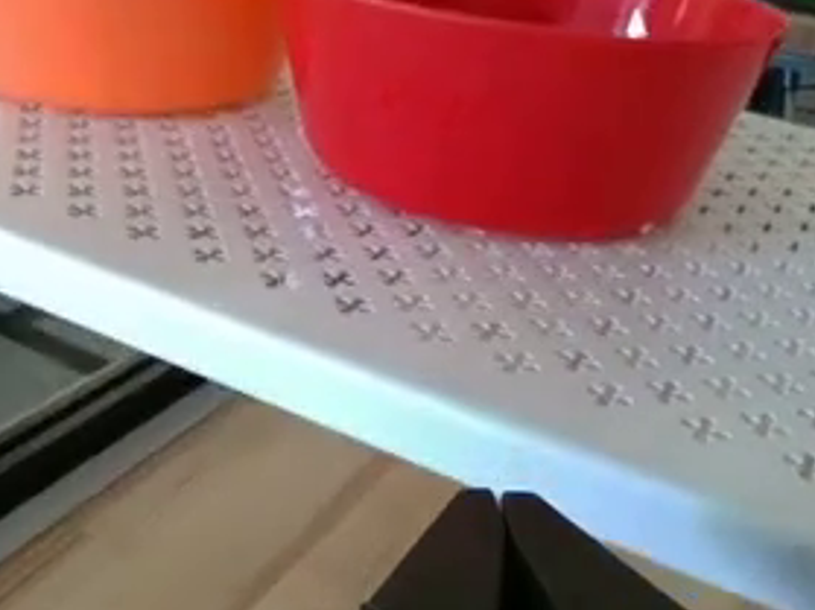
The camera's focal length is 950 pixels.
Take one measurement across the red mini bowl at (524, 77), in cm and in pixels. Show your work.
Physical size ≈ 10.0 cm
Edge pixels: (291, 52), (729, 125)
Size in the image = √((729 − 291)² + (125 − 52)²) = 444 px
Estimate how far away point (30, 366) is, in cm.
181.2
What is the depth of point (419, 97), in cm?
19.6
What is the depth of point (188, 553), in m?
0.346
